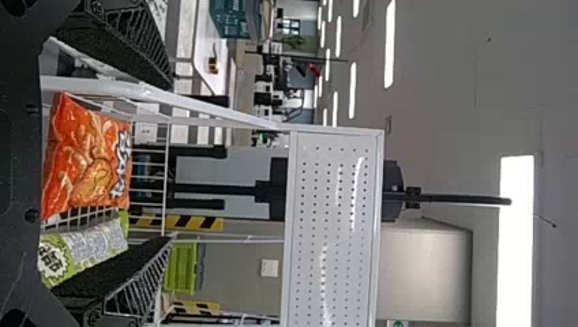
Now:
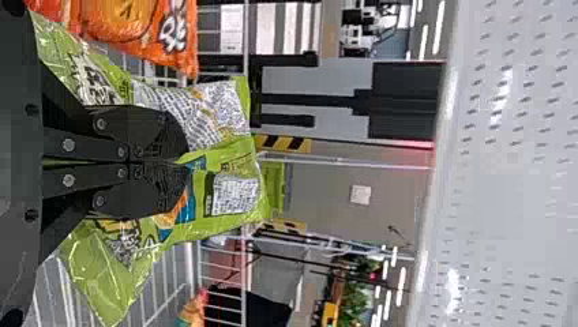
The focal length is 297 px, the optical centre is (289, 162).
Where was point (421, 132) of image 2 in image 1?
hidden
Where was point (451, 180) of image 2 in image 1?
[294, 268]
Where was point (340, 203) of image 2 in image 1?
[252, 278]
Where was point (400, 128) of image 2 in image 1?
hidden
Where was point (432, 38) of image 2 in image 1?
[331, 120]
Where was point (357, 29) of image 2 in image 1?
[268, 108]
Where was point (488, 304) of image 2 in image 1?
out of view
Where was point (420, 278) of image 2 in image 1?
out of view
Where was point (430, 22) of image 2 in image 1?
[327, 108]
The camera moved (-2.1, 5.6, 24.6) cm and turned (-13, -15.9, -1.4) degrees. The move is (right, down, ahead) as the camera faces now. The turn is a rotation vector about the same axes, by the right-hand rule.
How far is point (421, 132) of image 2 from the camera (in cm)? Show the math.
Same point in image 1: hidden, so can't triangulate
Estimated depth ~ 128.7 cm
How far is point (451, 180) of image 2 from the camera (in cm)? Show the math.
Same point in image 1: (294, 268)
Lens distortion: small
Without the rotation = (294, 268) rotated by (13, 15.9, 1.4) degrees = (375, 200)
Parallax in x = 375 - 451 = -76 px
Pixels from centre = 375 - 289 = 86 px
Depth = (focal length * move right - pixels from centre * move ahead) / parallax = (297 * (-2.1) - 86 * 24.6) / (-76) = (-623.7 - 2115.6) / (-76) = -2739.3 / (-76) = 36.0 cm
